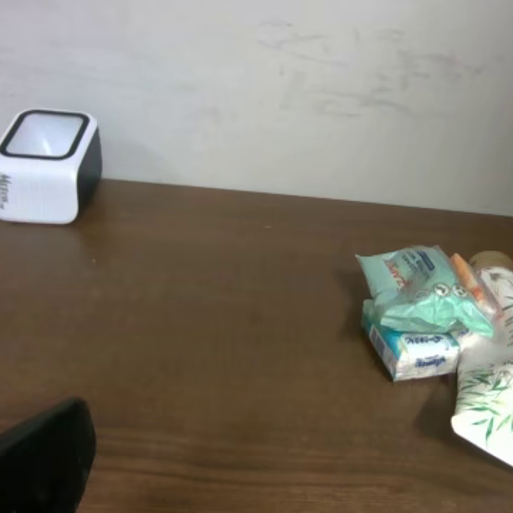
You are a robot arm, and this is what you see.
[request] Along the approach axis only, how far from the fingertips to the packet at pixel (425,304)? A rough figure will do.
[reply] 22 cm
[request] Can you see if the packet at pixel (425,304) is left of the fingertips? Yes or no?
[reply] no
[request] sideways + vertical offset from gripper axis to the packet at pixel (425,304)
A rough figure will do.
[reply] right 7 cm and down 10 cm
